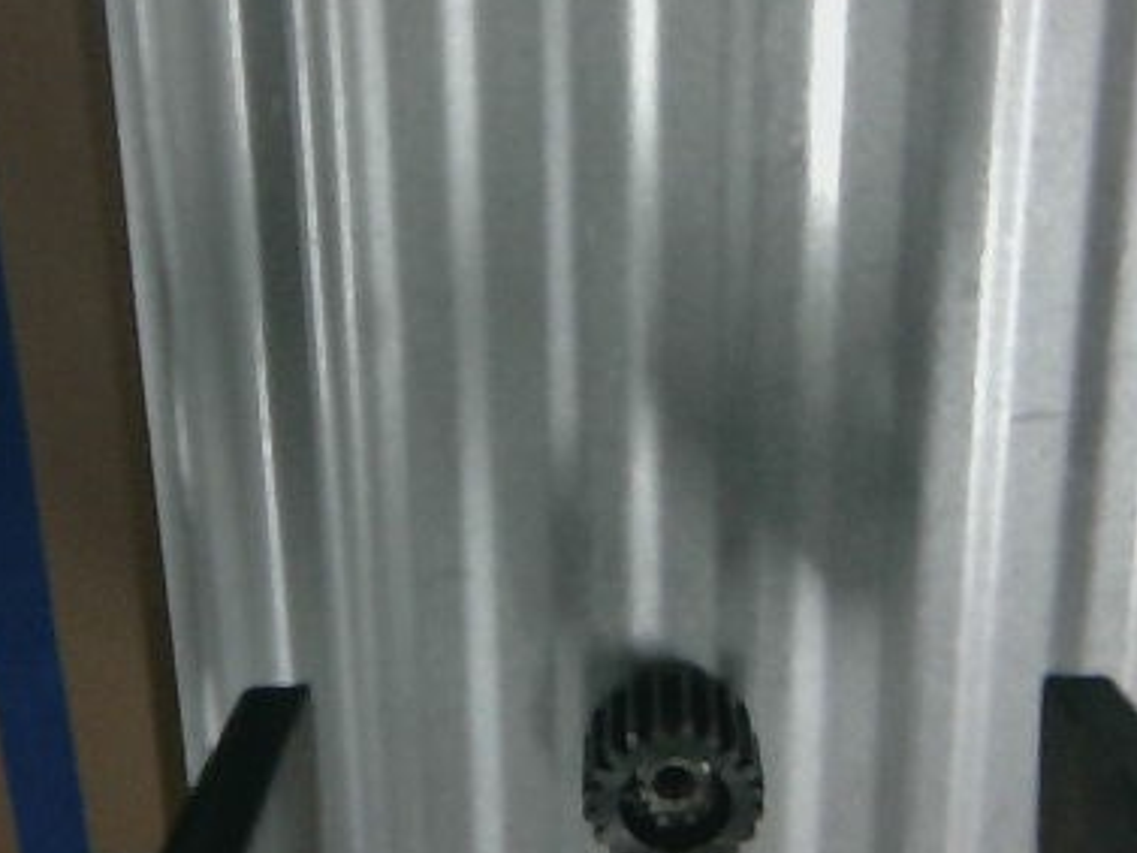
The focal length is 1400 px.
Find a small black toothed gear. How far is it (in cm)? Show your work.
Position in the image: (671, 761)
Opposite edges: (586, 770), (761, 770)
Span in the image = 761 − 586 = 175 px
Real span ≈ 2.0 cm
Depth = focal length × real span / span in the image = 1400 × 2.0 / 175 = 16.0 cm
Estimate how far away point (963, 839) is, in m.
0.176
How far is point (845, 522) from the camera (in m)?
0.166
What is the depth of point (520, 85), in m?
0.154
